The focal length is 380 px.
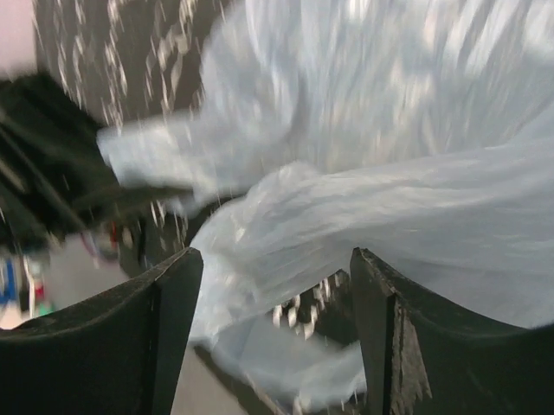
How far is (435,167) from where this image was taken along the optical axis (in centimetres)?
20.1

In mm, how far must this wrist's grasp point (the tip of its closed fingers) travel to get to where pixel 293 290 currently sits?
71

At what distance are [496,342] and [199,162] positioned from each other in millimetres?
241

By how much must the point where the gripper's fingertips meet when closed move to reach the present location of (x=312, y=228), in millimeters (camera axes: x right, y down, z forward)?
(20, -8, 48)

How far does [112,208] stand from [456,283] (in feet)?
0.767

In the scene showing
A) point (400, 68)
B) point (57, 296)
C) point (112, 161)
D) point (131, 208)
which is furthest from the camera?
point (57, 296)

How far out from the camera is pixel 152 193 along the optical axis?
0.884 feet

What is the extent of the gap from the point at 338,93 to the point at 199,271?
152 mm

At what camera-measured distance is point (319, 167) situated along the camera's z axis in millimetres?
266

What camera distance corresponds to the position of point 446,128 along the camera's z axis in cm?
20.3

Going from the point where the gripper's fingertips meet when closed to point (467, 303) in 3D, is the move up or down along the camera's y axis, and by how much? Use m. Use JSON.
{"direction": "down", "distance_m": 0.036}

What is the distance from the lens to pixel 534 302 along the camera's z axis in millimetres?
189

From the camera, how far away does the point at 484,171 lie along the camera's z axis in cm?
18.8

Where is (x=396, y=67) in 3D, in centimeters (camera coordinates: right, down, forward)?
(6.9, -8.1, 21.4)

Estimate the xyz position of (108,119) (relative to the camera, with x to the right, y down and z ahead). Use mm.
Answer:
(-211, -110, 479)

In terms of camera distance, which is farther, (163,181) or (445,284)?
(163,181)

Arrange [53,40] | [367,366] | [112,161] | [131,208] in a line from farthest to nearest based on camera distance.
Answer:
[53,40]
[131,208]
[112,161]
[367,366]

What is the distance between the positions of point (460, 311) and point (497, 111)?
0.145 m

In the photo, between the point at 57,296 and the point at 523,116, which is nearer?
the point at 523,116

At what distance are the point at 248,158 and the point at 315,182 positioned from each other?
94mm

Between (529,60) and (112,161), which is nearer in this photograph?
(529,60)

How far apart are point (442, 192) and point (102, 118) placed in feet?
1.443

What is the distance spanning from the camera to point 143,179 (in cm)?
25.8

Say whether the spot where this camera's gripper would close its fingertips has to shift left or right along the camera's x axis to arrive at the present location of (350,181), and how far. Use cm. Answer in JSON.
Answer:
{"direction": "right", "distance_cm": 4.1}

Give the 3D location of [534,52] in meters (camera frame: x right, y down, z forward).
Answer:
(0.120, -0.073, 0.169)

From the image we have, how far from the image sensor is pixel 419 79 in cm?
20.6

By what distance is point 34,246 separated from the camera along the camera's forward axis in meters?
0.440
